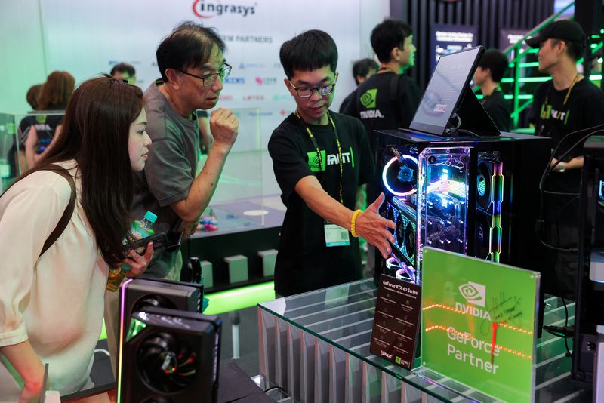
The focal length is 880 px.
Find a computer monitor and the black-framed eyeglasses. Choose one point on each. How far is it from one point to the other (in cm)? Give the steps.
Computer monitor: pixel (452, 96), depth: about 214.0 cm
Black-framed eyeglasses: pixel (213, 75), depth: about 270.2 cm
Offset across the image: about 65.3 cm
Depth offset = 270.2 - 214.0 = 56.2 cm
Distance = sqrt(offset across the image^2 + depth offset^2) = sqrt(65.3^2 + 56.2^2) = 86.2 cm
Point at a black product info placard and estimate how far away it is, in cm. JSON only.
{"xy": [395, 321], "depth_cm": 189.7}
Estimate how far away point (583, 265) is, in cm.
173.1
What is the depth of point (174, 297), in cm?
176.3
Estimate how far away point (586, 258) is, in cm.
172.7
